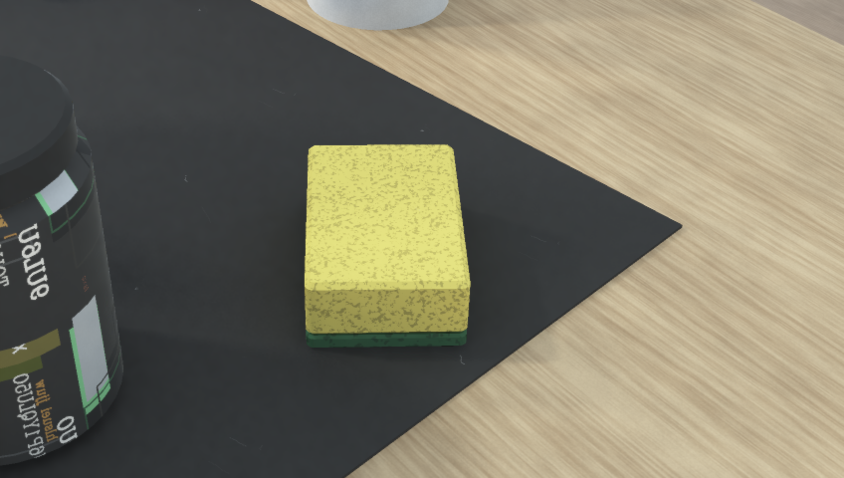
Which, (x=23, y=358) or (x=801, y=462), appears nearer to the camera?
(x=23, y=358)

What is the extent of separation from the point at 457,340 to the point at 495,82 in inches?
7.55

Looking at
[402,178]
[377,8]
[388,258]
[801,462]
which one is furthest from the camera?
[377,8]

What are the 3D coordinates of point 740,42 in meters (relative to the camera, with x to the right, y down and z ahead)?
(0.163, -0.100, 0.664)

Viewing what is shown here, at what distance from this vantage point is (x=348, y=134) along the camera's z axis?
0.583 meters

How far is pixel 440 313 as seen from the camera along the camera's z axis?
0.464m

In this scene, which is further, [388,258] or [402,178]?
[402,178]

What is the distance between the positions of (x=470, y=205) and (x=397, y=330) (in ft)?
0.308

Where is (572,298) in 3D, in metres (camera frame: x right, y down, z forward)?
(0.058, 0.023, 0.498)

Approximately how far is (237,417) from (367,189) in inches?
4.17

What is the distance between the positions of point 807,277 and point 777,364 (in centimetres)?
5.6

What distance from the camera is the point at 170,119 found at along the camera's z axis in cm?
58.9

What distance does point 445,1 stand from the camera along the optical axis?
2.235 ft

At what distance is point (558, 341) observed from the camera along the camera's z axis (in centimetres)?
48.1

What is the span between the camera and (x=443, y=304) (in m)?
0.461

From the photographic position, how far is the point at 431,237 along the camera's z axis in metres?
0.477

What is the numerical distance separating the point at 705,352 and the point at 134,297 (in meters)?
0.214

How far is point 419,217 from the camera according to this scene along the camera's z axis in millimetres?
486

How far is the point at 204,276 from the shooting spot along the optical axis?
502mm

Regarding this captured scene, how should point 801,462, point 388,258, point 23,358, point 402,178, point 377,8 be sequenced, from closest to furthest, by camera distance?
point 23,358, point 801,462, point 388,258, point 402,178, point 377,8

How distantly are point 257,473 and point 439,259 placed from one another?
0.331ft

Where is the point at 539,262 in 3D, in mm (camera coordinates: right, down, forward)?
(47, 9, 515)

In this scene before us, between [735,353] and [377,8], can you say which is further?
[377,8]
